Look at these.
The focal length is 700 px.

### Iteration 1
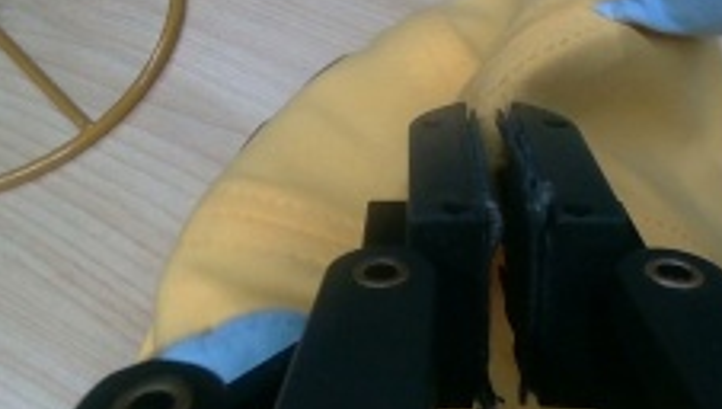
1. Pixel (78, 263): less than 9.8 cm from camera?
no
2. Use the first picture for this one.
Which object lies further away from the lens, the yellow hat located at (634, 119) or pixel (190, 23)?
pixel (190, 23)

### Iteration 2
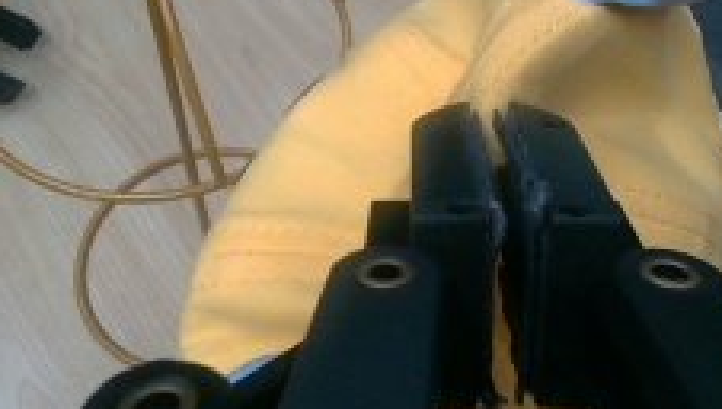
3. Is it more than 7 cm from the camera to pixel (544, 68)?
yes
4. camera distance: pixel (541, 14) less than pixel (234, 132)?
yes
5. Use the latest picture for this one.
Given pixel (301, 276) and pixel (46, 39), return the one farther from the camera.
pixel (46, 39)
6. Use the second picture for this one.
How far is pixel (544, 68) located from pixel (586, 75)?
1.2 cm
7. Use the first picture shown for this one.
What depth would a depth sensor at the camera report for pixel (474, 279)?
8.0 cm
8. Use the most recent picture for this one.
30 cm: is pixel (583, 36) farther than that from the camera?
no
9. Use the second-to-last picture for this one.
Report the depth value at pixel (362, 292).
7.1 cm
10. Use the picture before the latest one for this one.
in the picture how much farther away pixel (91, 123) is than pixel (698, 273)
19.1 cm
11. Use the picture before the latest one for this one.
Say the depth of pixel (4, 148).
26.1 cm
